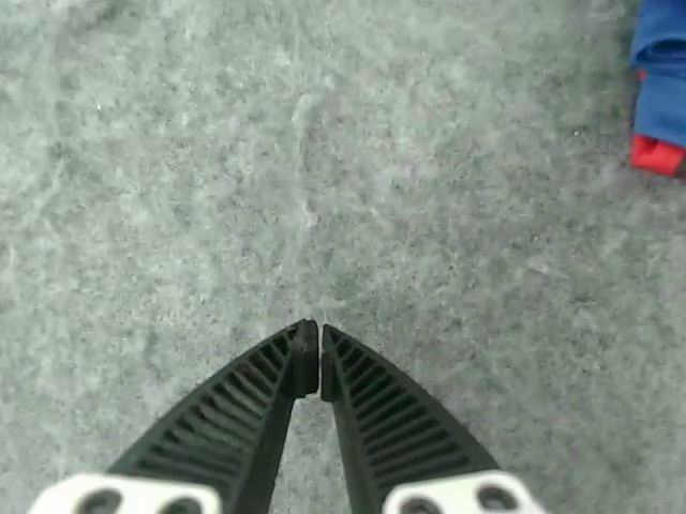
From where this photo was taken, how far away is point (347, 344)? Tell me briefly.
Answer: Looking through the camera, point (347, 344) is about 12.1 cm away.
From where this photo was taken, how far away is point (567, 379)? Tell me briefly.
Answer: Looking through the camera, point (567, 379) is about 13.6 cm away.
From where this photo was taken, how far away is point (542, 417)? Tell me briefly.
Answer: Looking through the camera, point (542, 417) is about 13.5 cm away.
From where this photo was taken, how far away is point (302, 105)? Tell me briefly.
Answer: Looking through the camera, point (302, 105) is about 14.5 cm away.
From where this photo was taken, how far away is point (445, 132)? Tell me briefly.
Answer: Looking through the camera, point (445, 132) is about 14.4 cm away.
